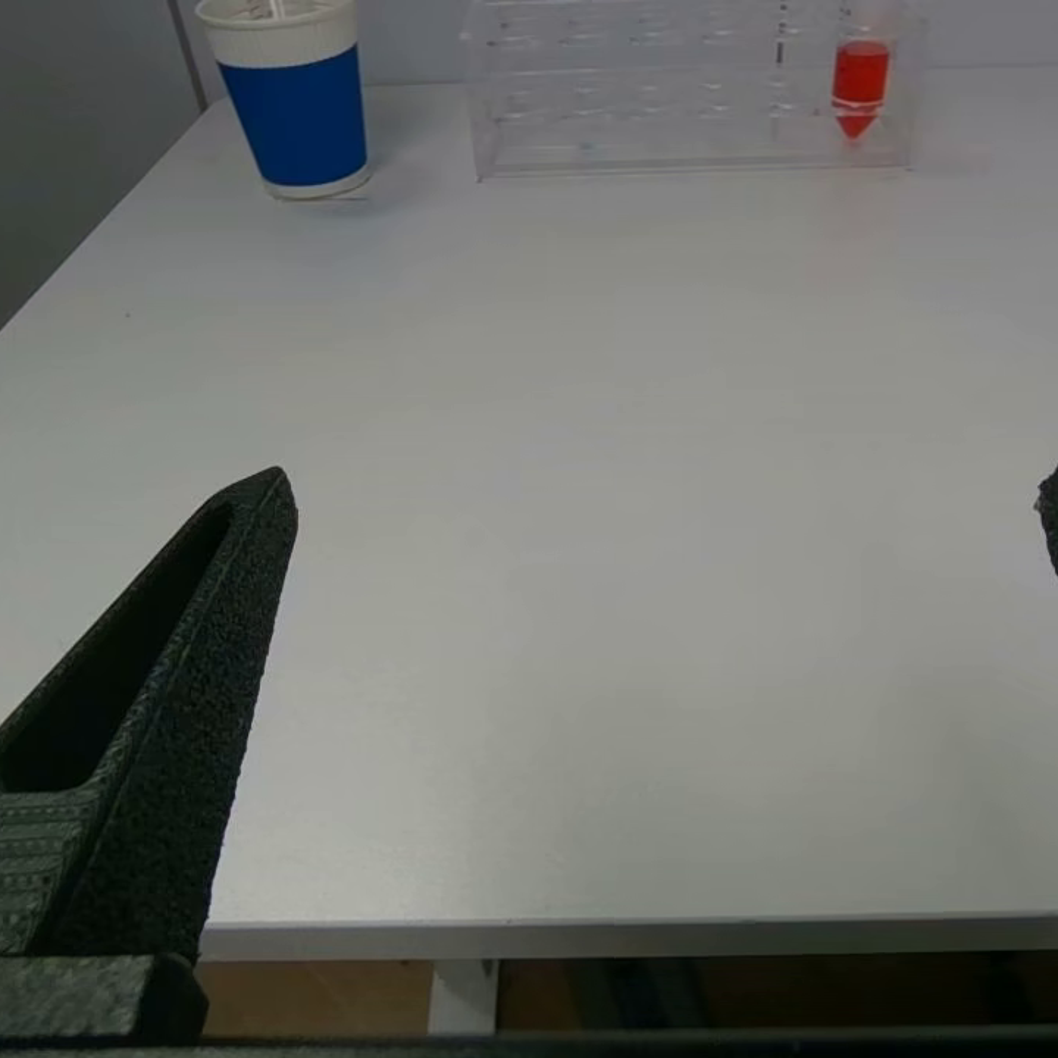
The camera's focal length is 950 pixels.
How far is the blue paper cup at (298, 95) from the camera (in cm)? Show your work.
Real size ≈ 6.4 cm
Edges: (233, 101), (361, 90)
Size in the image = sqrt((361 - 233)^2 + (101 - 90)^2) = 128 px
Depth = focal length * real size / size in the image = 950 * 6.4 / 128 = 47.5 cm
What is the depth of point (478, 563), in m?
0.298
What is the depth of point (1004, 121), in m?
0.565
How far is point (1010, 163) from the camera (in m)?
0.515
